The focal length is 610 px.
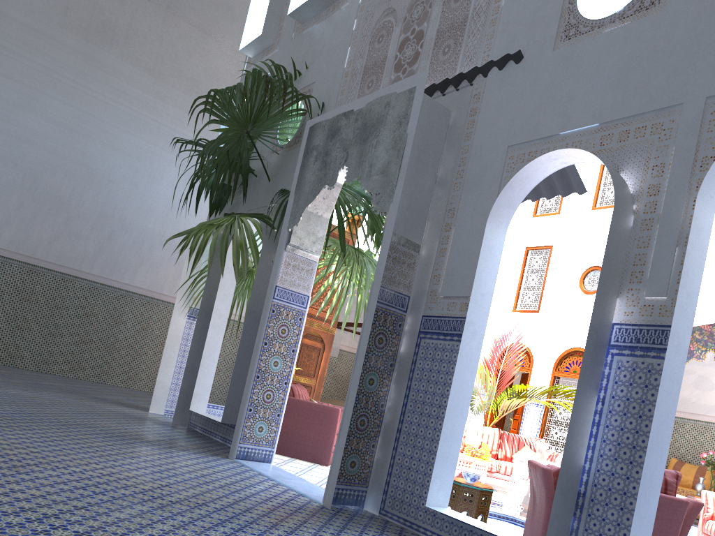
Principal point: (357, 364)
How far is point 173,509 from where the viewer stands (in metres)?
2.44

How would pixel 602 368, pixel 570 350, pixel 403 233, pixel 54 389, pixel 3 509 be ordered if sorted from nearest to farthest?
pixel 3 509
pixel 602 368
pixel 403 233
pixel 54 389
pixel 570 350

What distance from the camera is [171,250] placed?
8769mm

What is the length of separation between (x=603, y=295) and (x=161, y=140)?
774cm

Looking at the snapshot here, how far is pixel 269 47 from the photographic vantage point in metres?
5.84

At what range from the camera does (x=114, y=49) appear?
8.08m

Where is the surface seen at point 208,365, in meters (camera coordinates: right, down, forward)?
(-1.28, 0.01, 5.24)

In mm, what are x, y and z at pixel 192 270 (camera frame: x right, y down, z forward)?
(-1265, -721, 4685)

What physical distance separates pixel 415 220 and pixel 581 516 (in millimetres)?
1829

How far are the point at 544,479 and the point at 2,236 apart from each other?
7.22 meters

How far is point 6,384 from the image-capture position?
5.55 metres

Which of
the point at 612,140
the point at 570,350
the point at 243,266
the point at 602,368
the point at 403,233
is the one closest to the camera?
the point at 602,368

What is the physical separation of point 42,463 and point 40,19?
284 inches

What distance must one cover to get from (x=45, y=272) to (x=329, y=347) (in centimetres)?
387

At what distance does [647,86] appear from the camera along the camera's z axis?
2.52 m

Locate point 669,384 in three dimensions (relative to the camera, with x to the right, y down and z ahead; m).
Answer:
(1.09, 0.07, 2.12)

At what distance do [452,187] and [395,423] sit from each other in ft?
4.37

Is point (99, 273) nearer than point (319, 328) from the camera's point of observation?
No

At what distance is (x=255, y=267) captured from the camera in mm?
4869

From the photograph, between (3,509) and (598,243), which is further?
(598,243)

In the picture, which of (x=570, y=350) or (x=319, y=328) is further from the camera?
(x=570, y=350)

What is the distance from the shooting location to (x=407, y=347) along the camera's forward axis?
3.40 metres

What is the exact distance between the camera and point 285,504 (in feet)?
9.93
